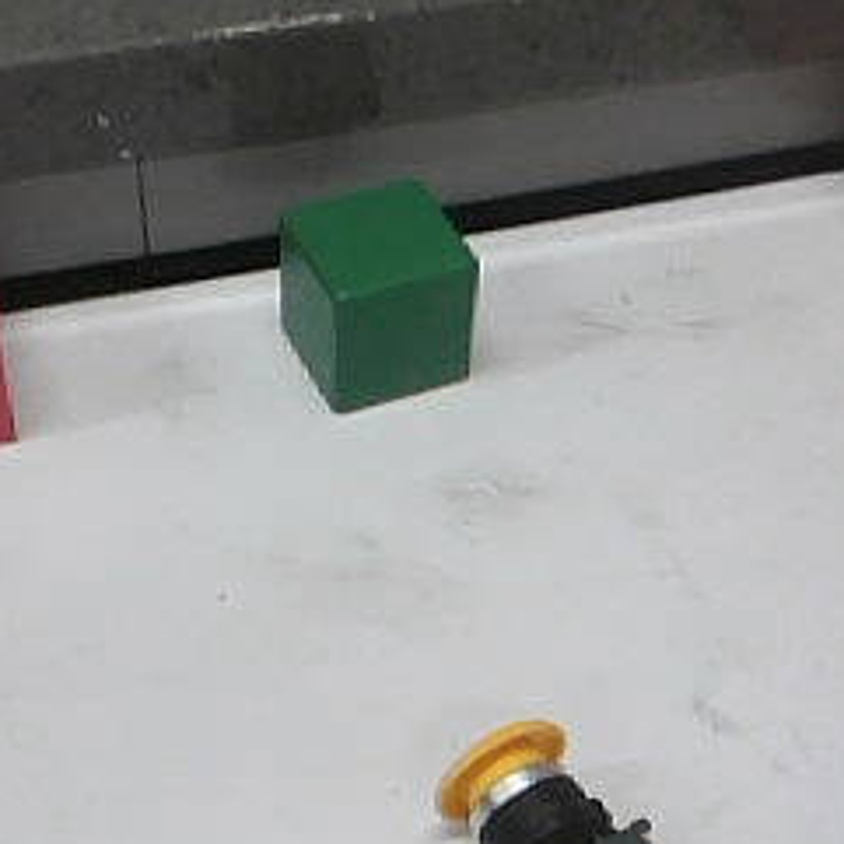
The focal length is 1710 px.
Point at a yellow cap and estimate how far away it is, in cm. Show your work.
Position in the image: (513, 747)
Opposite edges: (437, 800), (559, 725)
Apparent size = sqrt((559 - 437)^2 + (800 - 725)^2) = 143 px
Physical size ≈ 3.6 cm
Distance = focal length * physical size / apparent size = 1710 * 3.6 / 143 = 43.0 cm
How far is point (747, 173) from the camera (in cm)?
63.8
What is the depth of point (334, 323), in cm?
52.4
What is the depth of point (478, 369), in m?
0.568
